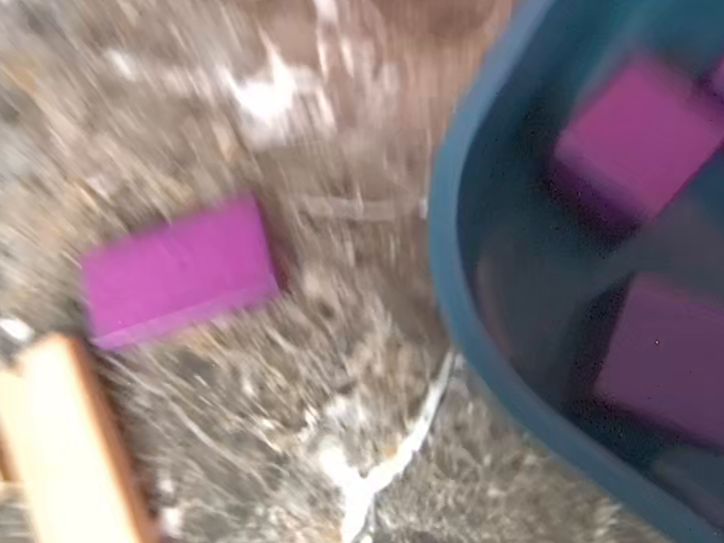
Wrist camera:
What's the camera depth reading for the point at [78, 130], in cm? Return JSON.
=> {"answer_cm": 22.3}
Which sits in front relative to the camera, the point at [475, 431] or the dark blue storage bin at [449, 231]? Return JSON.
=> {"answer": "dark blue storage bin at [449, 231]"}
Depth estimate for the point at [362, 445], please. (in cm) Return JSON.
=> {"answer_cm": 20.0}
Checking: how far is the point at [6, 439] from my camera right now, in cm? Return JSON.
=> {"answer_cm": 19.1}
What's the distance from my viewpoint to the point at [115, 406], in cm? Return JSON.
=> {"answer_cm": 20.5}
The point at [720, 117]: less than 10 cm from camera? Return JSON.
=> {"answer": false}
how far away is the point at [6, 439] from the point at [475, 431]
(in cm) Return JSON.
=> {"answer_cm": 13.9}
